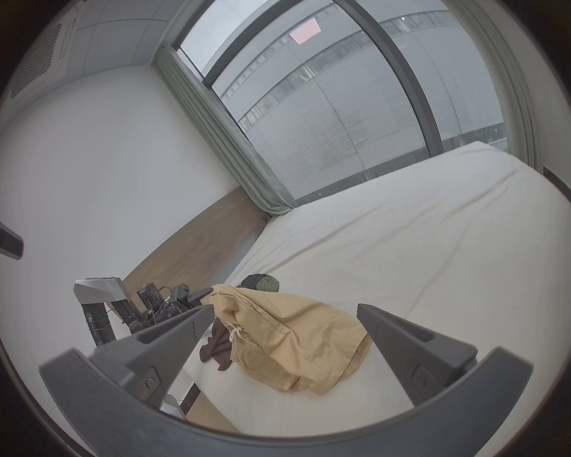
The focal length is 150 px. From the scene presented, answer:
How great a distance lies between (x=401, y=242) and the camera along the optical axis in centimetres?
46.9

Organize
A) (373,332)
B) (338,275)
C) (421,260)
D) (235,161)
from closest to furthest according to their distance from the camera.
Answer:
(373,332)
(421,260)
(338,275)
(235,161)

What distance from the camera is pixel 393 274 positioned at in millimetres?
400

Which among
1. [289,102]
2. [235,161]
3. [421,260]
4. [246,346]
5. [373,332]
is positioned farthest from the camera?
[235,161]

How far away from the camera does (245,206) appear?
56.38 inches

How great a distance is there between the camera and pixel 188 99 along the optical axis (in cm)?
106.3

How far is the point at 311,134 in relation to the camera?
1142 mm

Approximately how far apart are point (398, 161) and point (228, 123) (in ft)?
4.81

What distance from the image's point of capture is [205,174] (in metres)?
1.27

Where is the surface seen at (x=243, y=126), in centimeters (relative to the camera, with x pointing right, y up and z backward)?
(-39.6, 97.2, -126.7)

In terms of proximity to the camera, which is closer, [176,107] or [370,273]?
[370,273]

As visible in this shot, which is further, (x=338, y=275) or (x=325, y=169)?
(x=325, y=169)

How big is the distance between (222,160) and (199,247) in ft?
2.83

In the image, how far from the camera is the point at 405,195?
650 millimetres

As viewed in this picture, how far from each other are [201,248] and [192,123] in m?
1.29

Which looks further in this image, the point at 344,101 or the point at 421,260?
the point at 344,101

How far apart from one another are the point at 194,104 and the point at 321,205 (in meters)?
1.51

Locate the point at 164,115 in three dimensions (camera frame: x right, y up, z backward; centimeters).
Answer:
(-116.7, 108.8, -102.4)

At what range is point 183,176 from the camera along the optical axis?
110.4 cm

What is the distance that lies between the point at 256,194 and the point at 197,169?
0.59m

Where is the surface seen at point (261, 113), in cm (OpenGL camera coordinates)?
(-21.1, 101.5, -115.2)

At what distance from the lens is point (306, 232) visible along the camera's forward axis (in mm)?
949

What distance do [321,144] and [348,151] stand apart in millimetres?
232
